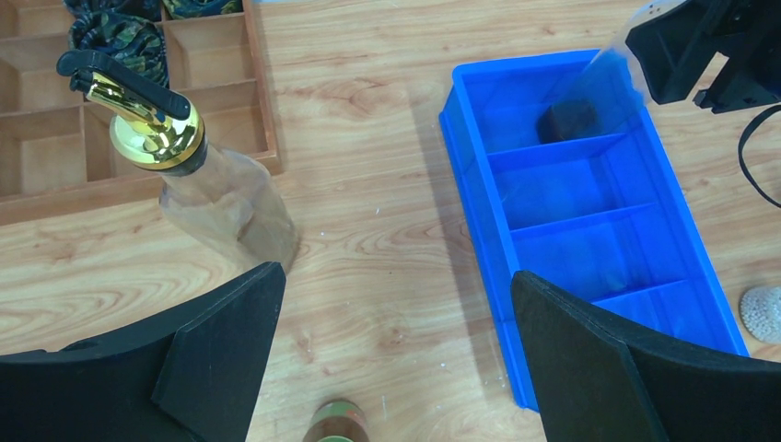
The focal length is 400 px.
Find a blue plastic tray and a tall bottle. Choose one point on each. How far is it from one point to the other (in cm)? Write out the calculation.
Blue plastic tray: at (573, 226), depth ≈ 42.6 cm
Tall bottle: at (220, 200), depth ≈ 22.1 cm
Offset across the image ≈ 28.8 cm
Depth offset = 42.6 − 22.1 = 20.5 cm
Distance = √(offset across the image² + depth offset²) = √(28.8² + 20.5²) = 35.4 cm
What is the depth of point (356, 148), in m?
0.45
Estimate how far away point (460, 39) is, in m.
0.51
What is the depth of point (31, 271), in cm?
38.0
